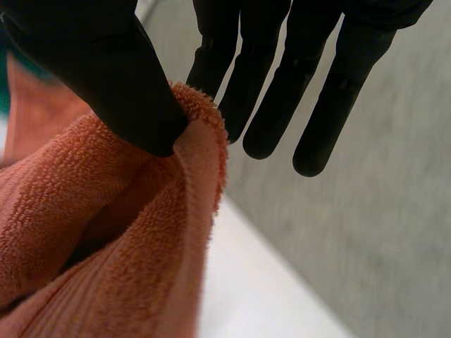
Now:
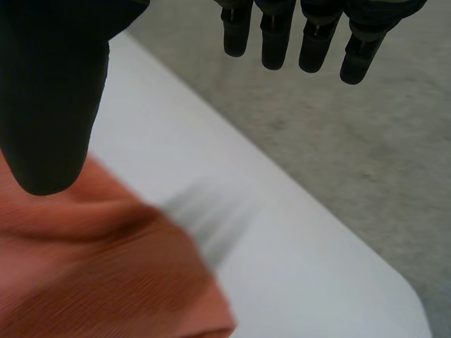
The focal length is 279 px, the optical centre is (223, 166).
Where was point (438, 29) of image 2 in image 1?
[420, 170]
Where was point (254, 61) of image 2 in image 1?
[271, 171]
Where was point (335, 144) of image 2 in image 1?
[337, 251]
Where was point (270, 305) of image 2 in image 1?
out of view
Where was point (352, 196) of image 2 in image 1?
[353, 302]
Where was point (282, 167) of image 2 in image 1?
[289, 265]
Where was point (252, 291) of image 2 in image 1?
out of view
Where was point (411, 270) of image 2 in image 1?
out of view
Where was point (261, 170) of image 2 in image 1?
[269, 268]
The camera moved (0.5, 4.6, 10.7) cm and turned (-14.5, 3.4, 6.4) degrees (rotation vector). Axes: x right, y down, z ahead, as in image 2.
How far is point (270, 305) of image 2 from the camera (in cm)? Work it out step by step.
Match in image 1: out of view, so can't triangulate
Estimated depth ≈ 29.9 cm
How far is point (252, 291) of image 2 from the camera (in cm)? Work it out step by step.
Match in image 1: out of view, so can't triangulate
Estimated depth ≈ 30.2 cm
